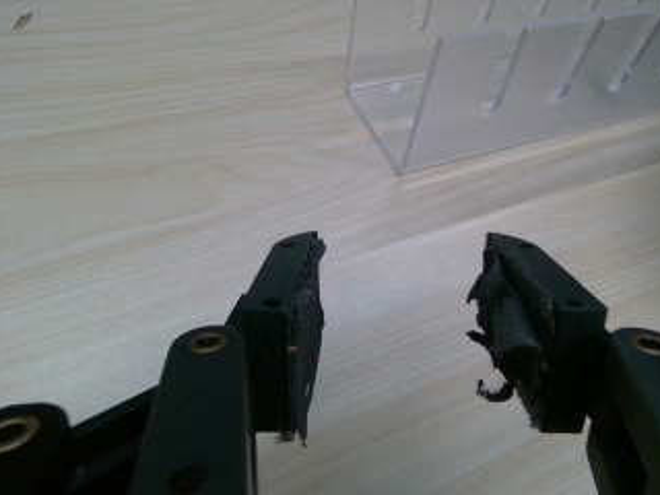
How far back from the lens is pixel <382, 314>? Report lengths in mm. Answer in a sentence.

From where the picture was taken, pixel <382, 314> is about 169 millimeters away.

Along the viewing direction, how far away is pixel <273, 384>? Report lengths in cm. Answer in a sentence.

The depth of pixel <273, 384> is 7.8 centimeters.

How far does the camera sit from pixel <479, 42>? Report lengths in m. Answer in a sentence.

In this image, the depth of pixel <479, 42> is roughly 0.158 meters.

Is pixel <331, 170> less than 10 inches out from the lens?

Yes.

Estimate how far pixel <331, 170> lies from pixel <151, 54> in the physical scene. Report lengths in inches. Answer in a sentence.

Going straight from pixel <151, 54> to pixel <331, 170> covers 4.9 inches.

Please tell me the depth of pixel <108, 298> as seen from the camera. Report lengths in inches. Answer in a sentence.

The camera sees pixel <108, 298> at a depth of 6.5 inches.

